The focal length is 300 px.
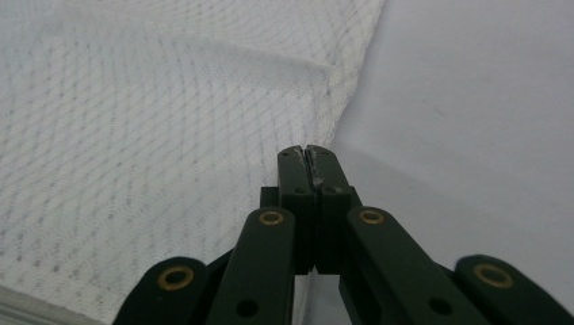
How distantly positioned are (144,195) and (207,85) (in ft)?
0.196

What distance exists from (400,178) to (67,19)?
205 millimetres

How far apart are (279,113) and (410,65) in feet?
0.202

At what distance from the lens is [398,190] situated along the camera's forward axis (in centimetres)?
10.8

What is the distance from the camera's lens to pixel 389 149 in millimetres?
114

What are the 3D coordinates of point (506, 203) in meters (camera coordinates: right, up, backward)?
(0.075, -0.014, -0.099)

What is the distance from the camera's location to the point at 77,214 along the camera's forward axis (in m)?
0.113

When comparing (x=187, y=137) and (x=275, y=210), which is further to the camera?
(x=187, y=137)

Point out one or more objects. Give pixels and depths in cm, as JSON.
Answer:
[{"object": "hem", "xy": [348, 81], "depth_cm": 12.8}]

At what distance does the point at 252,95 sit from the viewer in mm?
128

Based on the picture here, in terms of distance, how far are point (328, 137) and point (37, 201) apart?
122 millimetres

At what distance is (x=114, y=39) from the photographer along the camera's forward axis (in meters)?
0.164

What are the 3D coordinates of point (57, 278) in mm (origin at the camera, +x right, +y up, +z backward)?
(-79, -40, -100)

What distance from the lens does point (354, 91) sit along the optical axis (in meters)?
0.126

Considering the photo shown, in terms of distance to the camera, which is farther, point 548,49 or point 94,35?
point 94,35

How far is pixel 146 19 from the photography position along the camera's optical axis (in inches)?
6.47

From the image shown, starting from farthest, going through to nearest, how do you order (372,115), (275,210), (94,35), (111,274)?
1. (94,35)
2. (372,115)
3. (111,274)
4. (275,210)

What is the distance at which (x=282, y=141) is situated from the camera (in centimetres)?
10.9
